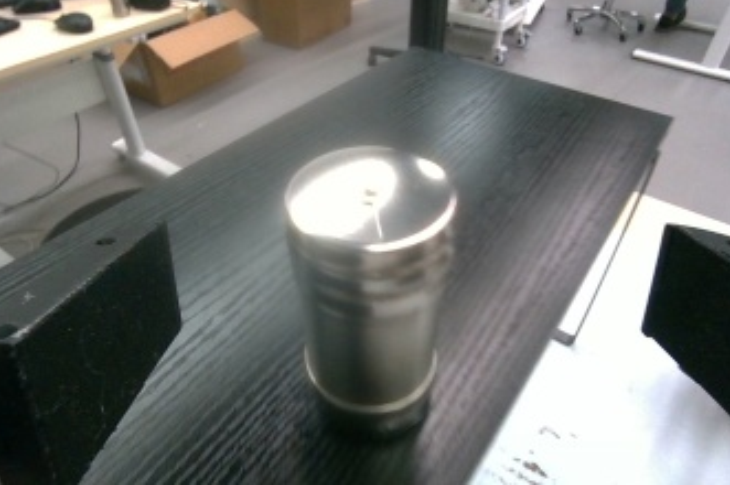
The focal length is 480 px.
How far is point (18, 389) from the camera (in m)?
0.06
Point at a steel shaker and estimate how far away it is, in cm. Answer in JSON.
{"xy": [369, 287], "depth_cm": 10.3}
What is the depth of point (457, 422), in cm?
15.1
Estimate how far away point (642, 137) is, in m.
0.29
